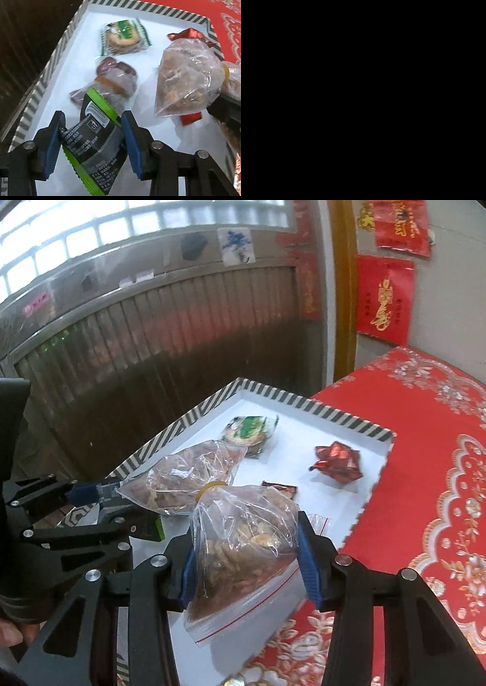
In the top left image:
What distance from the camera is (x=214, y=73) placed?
0.09 m

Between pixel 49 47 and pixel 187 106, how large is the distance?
43.0cm

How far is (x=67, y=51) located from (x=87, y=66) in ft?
0.12

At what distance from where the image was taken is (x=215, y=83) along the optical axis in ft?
0.29

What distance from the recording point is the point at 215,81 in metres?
0.09

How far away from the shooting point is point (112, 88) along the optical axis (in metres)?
0.15

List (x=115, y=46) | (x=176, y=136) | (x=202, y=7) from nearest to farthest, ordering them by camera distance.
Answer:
(x=176, y=136)
(x=115, y=46)
(x=202, y=7)

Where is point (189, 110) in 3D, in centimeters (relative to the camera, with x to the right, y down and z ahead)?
(4.3, 0.9, 9.3)

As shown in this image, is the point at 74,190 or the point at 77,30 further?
the point at 77,30

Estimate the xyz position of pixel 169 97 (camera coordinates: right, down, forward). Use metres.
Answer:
(0.030, 0.001, 0.095)

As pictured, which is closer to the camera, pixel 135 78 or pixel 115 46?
pixel 135 78

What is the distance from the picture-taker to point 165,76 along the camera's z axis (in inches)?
3.95

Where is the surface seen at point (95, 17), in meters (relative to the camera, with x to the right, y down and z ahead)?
(-0.040, -0.137, 0.245)

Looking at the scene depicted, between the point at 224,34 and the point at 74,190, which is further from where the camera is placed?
the point at 224,34

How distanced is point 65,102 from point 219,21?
380mm

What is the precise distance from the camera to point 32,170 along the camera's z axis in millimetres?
63

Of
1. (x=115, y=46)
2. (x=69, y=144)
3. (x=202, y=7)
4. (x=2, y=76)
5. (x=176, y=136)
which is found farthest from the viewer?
(x=202, y=7)

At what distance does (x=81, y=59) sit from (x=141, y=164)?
0.17 meters

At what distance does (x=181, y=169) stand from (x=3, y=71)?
13.78 inches

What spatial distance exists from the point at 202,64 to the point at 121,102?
0.284ft

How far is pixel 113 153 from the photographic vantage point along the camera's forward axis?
0.10m

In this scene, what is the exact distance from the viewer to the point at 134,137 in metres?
0.09

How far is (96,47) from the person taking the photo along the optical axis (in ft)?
0.71
